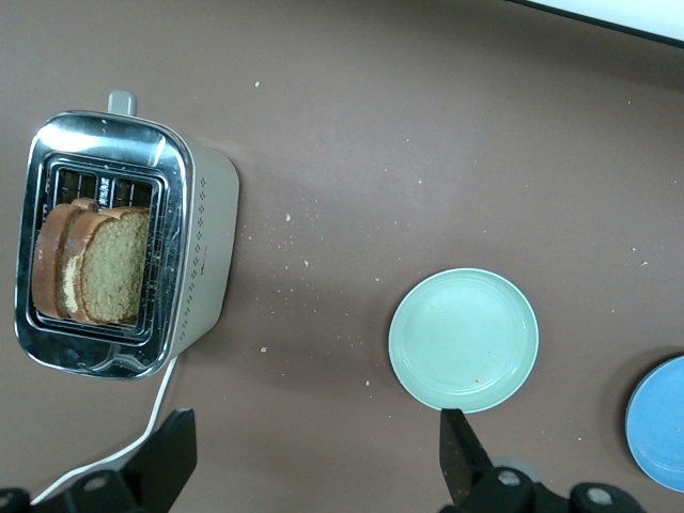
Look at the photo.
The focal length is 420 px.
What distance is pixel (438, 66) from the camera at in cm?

approx. 53.2 centimeters

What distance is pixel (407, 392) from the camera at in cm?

approx. 57.9 centimeters

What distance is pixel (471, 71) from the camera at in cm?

approx. 53.2 centimeters

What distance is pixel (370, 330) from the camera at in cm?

approx. 57.0 centimeters

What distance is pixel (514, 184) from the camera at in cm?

approx. 54.7 centimeters

